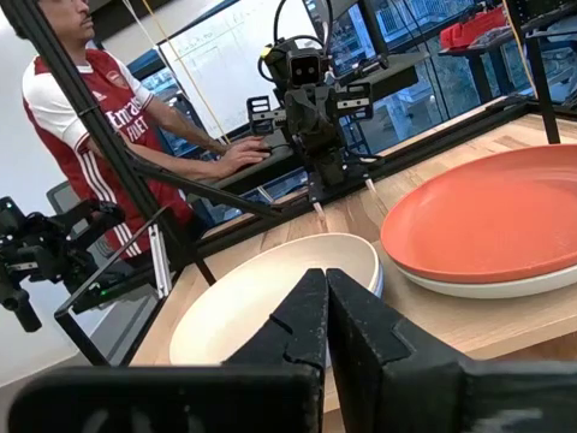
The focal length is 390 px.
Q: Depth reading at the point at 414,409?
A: 48 mm
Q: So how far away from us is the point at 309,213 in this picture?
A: 764 mm
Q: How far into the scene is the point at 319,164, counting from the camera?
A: 756 mm
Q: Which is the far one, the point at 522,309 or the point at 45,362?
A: the point at 45,362
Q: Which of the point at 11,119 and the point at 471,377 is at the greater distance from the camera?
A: the point at 11,119
